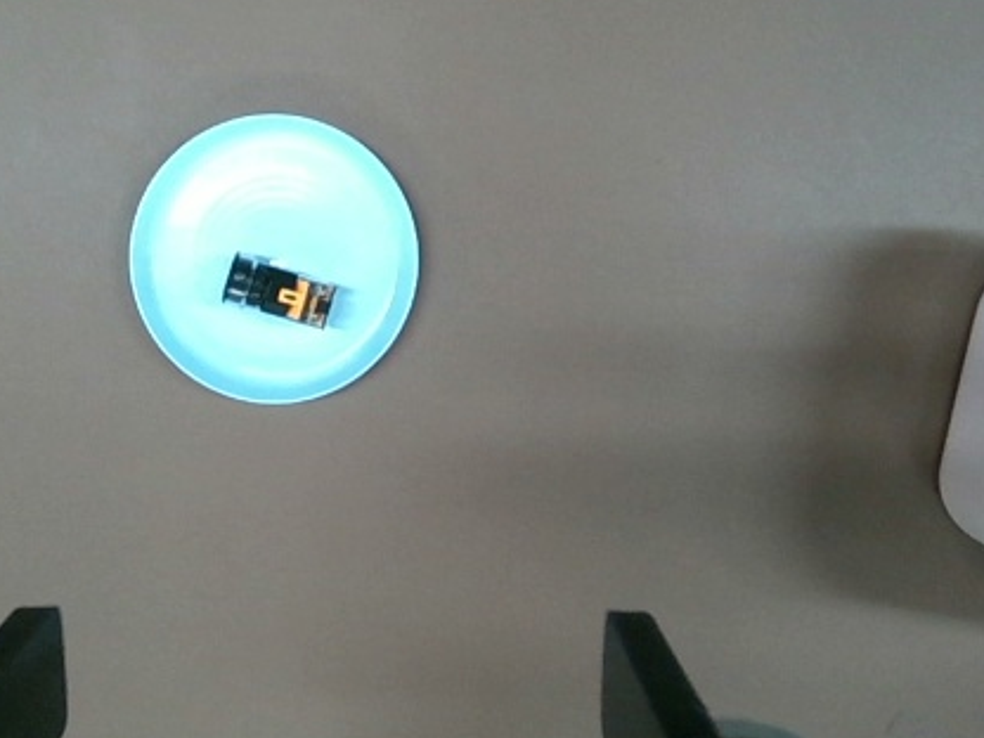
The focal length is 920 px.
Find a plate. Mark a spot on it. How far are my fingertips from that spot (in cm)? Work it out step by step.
Where the fingertips would meet: pixel (333, 661), depth: about 16.4 cm
Plate: pixel (285, 192), depth: about 59.6 cm
Ahead = object depth - fingertip depth = 59.6 - 16.4 = 43.2 cm
Right of the fingertips: about -5.8 cm
Down from the fingertips: about -14.2 cm
Distance = sqrt(ahead^2 + right^2 + down^2) = sqrt(43.2^2 + (-5.8)^2 + (-14.2)^2) = 45.8 cm
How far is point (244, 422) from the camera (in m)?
0.614
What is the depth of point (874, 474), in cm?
61.6
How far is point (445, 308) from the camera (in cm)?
60.9
